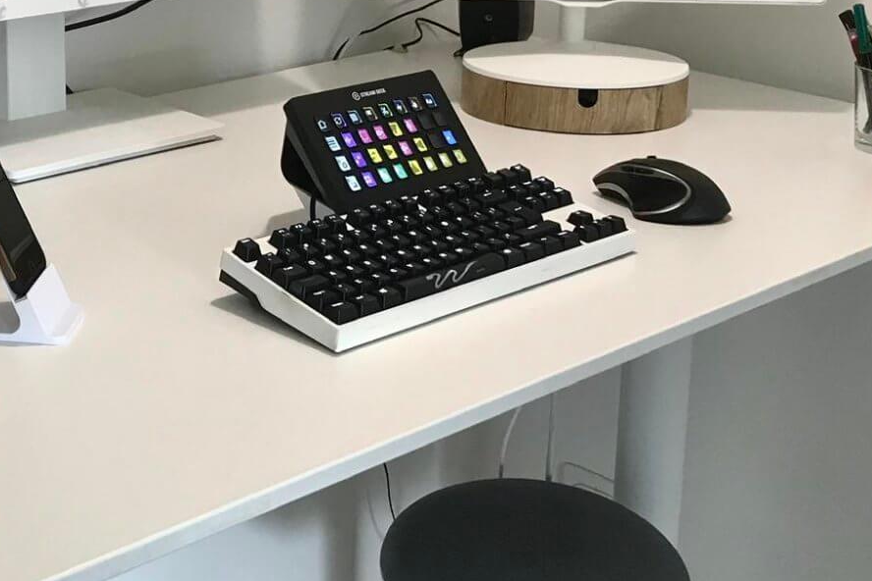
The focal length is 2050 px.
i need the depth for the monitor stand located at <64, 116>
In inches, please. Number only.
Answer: 82.8
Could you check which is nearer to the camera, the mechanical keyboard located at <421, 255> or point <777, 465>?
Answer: mechanical keyboard located at <421, 255>
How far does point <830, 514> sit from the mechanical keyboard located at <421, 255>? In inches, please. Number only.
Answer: 36.0
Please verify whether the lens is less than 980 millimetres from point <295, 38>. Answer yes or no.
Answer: No.
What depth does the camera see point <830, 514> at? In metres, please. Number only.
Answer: 2.309
